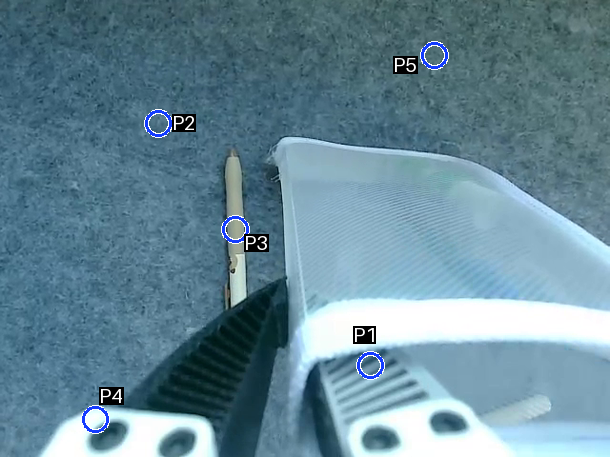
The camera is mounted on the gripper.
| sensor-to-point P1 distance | 9.4 cm |
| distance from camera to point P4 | 7.4 cm |
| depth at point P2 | 29.0 cm |
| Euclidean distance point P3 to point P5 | 17.8 cm |
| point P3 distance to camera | 28.1 cm |
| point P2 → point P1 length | 24.7 cm |
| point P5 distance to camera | 29.3 cm |
